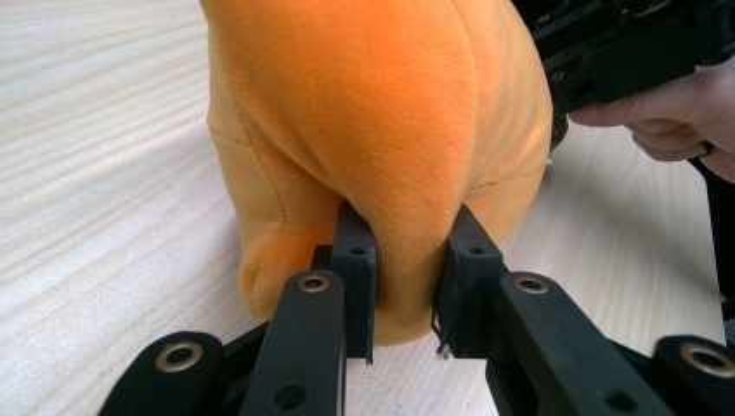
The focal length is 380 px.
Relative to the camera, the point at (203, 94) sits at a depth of 20.2 cm.
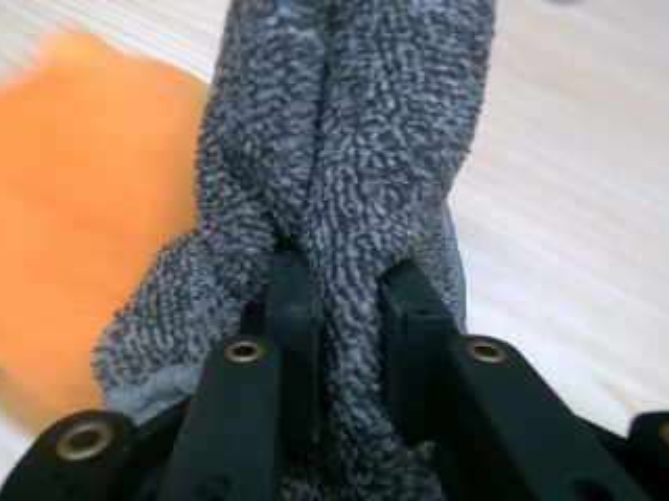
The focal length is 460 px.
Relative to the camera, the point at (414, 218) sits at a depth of 8.8 cm.
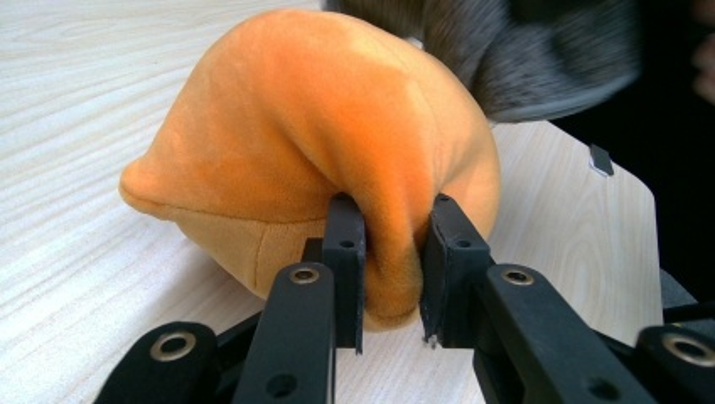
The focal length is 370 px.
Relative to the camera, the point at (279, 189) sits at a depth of 9.7 cm.
